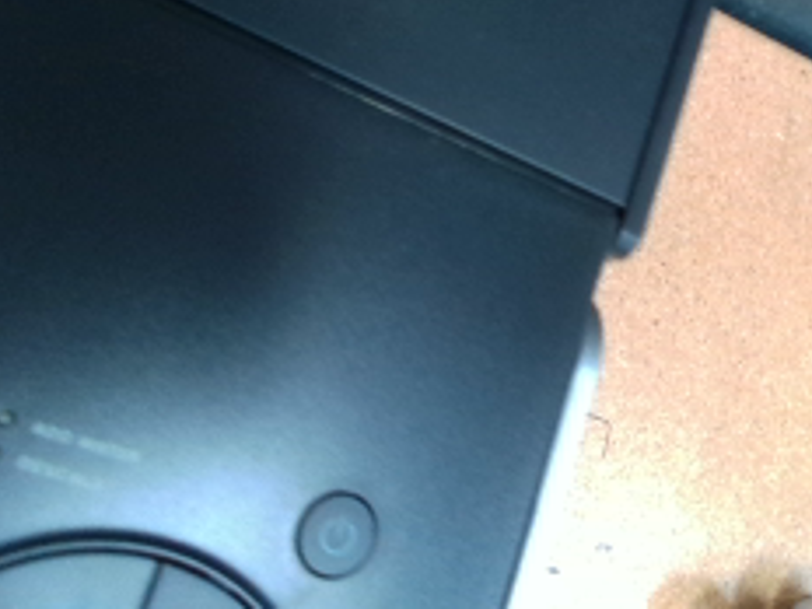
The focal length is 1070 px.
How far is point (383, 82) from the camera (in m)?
0.17
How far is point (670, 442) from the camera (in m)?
0.54
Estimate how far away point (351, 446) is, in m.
0.16
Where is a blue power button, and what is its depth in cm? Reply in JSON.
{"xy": [337, 540], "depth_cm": 16.0}
